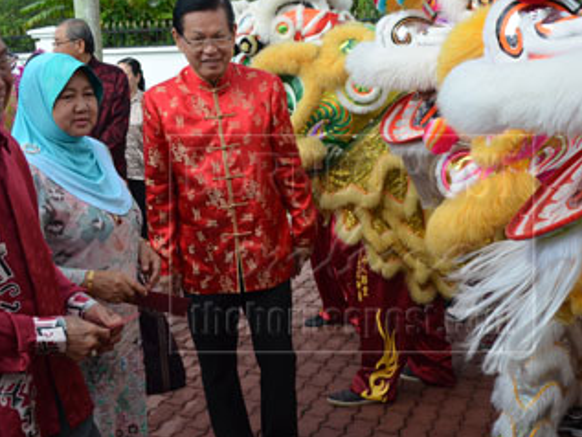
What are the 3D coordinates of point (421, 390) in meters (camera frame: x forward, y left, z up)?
(4.17, -0.73, -0.96)

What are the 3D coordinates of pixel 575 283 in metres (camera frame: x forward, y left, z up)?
(2.23, -0.86, -0.20)

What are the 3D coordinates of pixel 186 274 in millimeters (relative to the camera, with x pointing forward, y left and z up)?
(3093, 417, -227)

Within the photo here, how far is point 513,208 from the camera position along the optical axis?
2559mm

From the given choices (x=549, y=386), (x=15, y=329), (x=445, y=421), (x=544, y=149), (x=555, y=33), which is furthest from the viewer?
(x=445, y=421)

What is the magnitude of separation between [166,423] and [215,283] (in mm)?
1281

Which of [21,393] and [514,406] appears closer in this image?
[21,393]

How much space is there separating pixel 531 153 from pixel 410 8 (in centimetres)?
110

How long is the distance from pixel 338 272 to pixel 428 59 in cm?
143

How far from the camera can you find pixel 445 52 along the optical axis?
8.42 ft

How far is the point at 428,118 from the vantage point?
337 cm

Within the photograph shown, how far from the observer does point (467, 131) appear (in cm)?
205

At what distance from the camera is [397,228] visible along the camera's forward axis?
3.78 metres

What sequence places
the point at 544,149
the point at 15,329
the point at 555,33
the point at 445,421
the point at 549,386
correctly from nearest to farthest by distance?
the point at 15,329
the point at 555,33
the point at 544,149
the point at 549,386
the point at 445,421

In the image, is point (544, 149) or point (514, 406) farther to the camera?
point (514, 406)

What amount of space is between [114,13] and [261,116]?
1197cm

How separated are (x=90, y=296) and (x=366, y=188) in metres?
1.83

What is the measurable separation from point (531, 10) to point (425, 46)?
3.41 ft

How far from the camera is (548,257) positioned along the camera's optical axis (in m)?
2.07

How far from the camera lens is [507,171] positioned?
2.63m

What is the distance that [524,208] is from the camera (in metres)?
2.18

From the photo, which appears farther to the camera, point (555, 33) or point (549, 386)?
point (549, 386)

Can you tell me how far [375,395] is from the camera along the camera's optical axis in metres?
4.01
